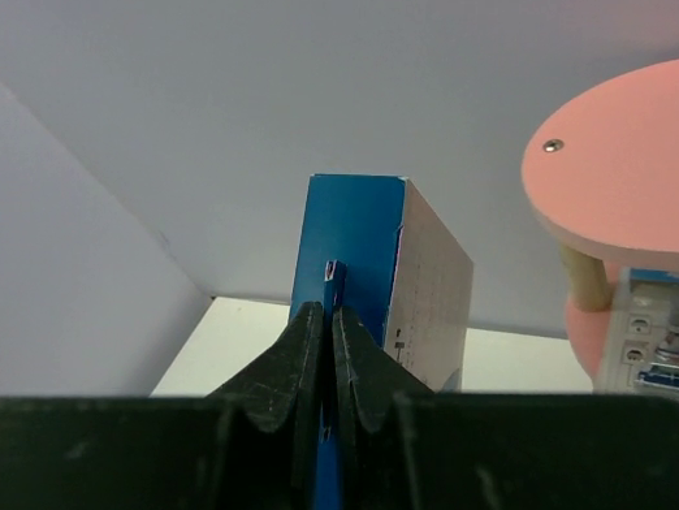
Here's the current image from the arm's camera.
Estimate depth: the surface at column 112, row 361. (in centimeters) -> 91.4
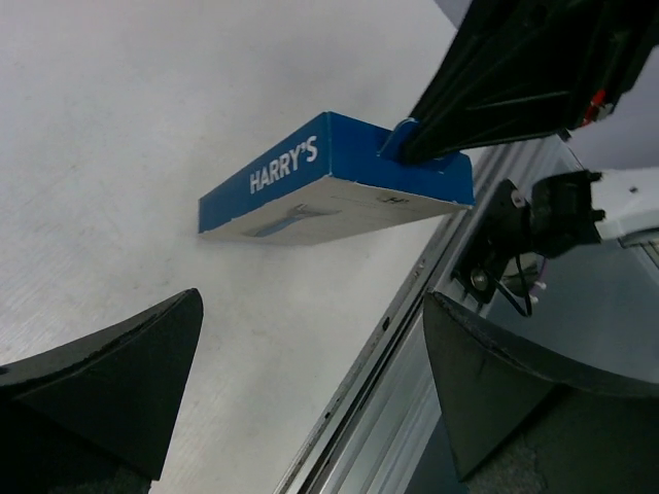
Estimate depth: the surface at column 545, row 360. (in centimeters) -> 8.4
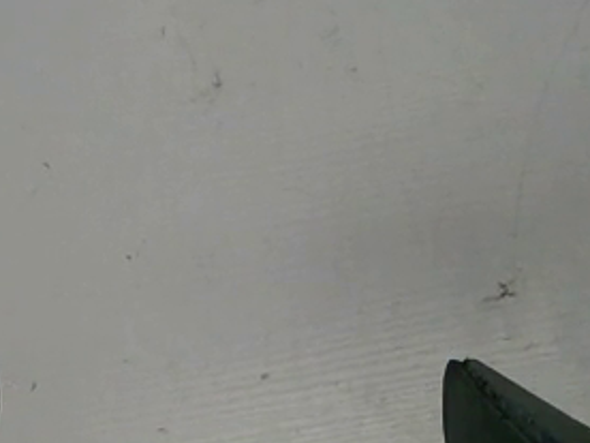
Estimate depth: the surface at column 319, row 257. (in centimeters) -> 37.5
